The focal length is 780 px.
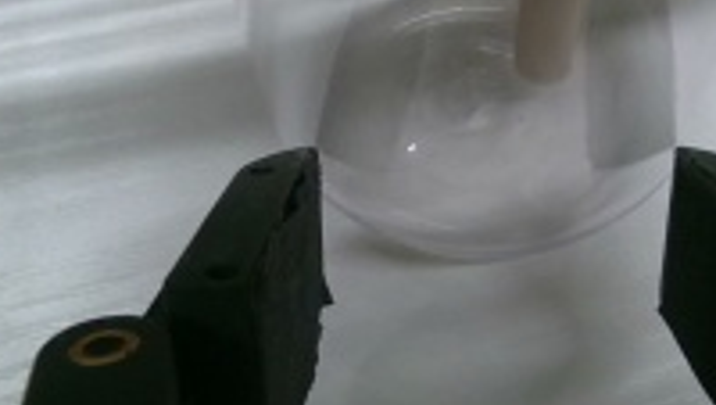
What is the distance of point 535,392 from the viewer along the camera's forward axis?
0.379 feet

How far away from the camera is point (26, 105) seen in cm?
14.8

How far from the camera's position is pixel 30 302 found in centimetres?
12.9

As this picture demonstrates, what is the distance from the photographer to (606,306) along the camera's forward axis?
12.1 centimetres

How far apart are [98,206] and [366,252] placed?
0.155ft

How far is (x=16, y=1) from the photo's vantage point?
0.162 m

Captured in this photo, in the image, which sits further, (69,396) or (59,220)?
(59,220)

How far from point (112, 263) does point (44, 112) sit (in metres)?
0.036

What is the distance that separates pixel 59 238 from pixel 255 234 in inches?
2.79

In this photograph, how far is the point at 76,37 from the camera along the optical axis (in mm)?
155

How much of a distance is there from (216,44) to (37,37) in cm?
3.6

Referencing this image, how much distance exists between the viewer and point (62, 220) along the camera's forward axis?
136mm

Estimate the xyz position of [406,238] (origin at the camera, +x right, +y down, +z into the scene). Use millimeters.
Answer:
(8, 6, 126)

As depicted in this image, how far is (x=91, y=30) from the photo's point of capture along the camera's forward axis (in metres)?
0.156

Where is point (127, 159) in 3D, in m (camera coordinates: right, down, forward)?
(-0.040, -0.008, 0.141)

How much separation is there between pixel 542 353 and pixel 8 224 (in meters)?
0.091

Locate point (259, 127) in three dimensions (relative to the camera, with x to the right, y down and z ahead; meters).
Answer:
(-0.017, -0.014, 0.141)

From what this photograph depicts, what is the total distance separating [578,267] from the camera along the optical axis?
0.124 meters

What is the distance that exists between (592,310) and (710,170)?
0.139 feet
